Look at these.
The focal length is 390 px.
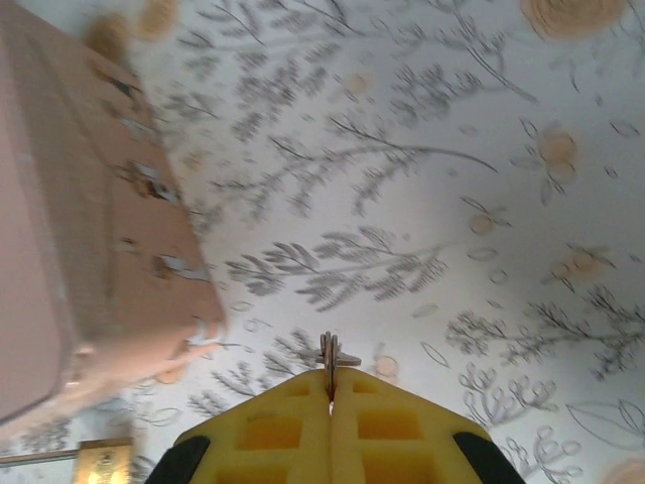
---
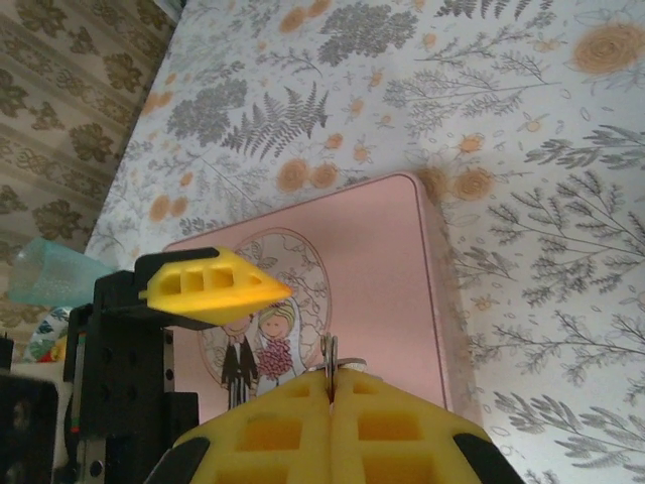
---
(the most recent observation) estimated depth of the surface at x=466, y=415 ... 8.6 inches
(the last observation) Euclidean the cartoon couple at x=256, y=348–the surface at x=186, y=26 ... 24.3 inches
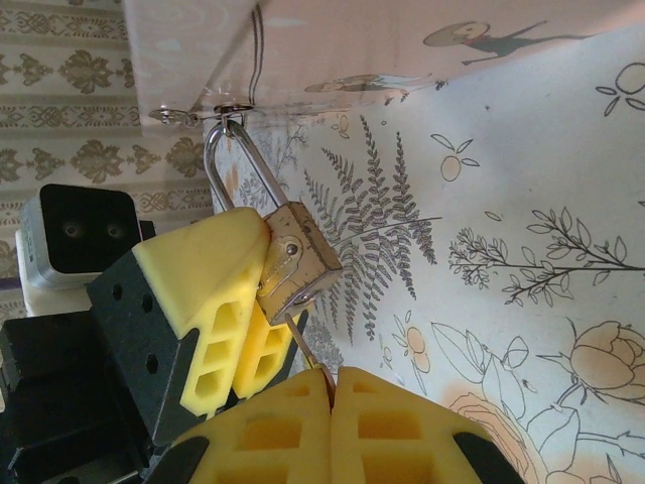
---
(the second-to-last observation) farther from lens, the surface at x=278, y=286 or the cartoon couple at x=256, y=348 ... The cartoon couple at x=256, y=348
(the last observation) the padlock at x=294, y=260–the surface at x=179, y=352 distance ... 1.6 inches
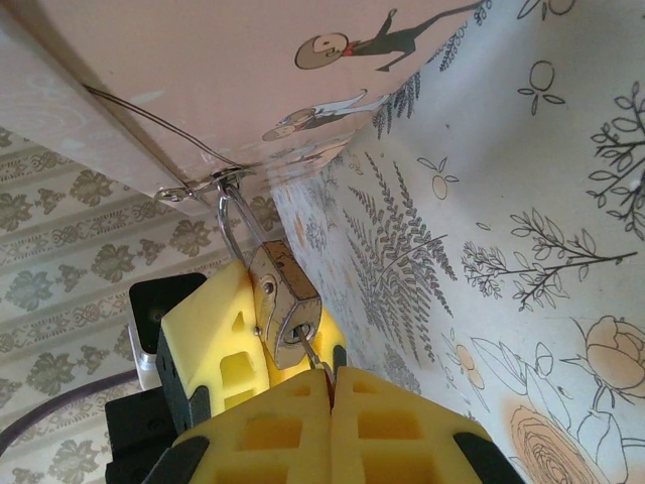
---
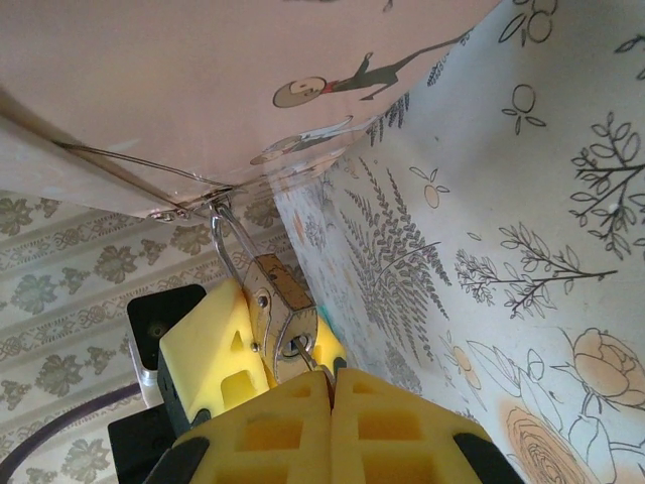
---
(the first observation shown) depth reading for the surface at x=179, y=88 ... 8.9 inches
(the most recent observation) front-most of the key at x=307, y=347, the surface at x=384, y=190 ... The key at x=307, y=347
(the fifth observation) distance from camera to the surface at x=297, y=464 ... 2.3 inches
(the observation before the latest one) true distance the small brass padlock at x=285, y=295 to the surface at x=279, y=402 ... 1.4 inches
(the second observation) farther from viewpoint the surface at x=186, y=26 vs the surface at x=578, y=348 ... The surface at x=186, y=26
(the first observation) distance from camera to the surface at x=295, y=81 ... 7.9 inches
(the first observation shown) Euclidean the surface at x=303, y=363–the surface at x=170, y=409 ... 3.2 inches
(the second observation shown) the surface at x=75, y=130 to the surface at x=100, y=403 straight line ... 24.6 inches
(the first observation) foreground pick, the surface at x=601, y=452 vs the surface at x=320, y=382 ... The surface at x=320, y=382
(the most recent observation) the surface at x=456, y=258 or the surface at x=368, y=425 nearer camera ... The surface at x=368, y=425
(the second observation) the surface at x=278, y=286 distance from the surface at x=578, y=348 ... 7.9 inches
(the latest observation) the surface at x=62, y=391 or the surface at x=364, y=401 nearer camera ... The surface at x=364, y=401
